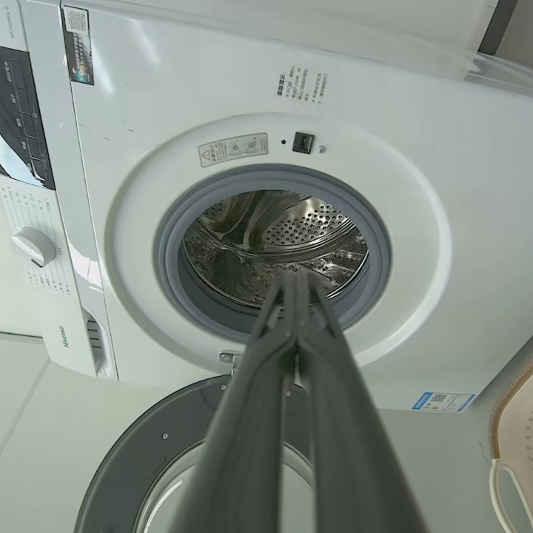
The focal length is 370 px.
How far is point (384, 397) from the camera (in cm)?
72.2
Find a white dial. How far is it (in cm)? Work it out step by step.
Location: (35, 249)
Endpoints: (19, 231), (49, 261)
Apparent span = √((49 − 19)² + (261 − 231)²) = 42 px
Physical span ≈ 5.3 cm
Distance = focal length × physical span / apparent span = 370 × 5.3 / 42 = 46.7 cm
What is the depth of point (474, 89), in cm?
36.6
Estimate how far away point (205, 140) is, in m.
0.41
